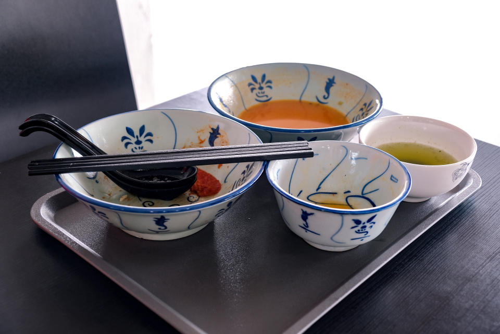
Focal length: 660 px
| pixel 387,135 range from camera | 625 millimeters |
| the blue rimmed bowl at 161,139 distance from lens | 614 millimeters |
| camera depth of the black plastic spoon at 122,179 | 566 millimeters |
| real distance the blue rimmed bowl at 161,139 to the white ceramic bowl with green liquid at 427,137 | 248 millimeters |
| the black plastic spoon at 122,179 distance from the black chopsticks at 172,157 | 62 millimeters |
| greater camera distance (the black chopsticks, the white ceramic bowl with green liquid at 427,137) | the white ceramic bowl with green liquid |
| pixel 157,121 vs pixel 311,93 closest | pixel 157,121 |
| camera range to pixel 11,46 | 703 millimeters |
